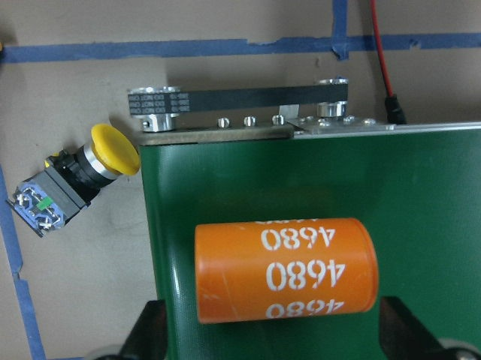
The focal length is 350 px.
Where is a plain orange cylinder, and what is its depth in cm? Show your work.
Location: (279, 269)
Edges: (195, 274), (377, 264)
Apparent size = √((377 - 195)² + (274 - 264)²) = 182 px
Real size ≈ 8.1 cm
Depth = focal length × real size / apparent size = 350 × 8.1 / 182 = 15.6 cm
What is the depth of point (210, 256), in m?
0.15
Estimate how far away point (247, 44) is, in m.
0.23
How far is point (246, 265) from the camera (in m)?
0.15
